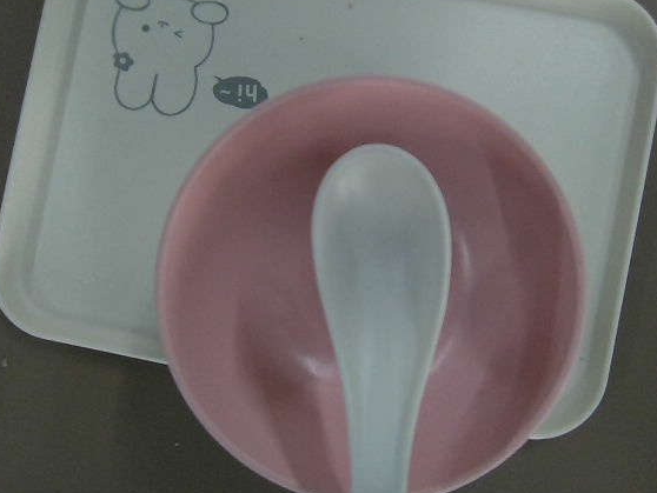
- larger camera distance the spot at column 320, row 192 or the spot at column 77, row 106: spot at column 77, row 106
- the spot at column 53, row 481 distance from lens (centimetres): 27.6
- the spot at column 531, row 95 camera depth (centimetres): 27.4
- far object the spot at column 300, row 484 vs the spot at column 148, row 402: spot at column 148, row 402
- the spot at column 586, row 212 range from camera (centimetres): 27.2
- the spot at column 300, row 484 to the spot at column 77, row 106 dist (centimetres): 21.8
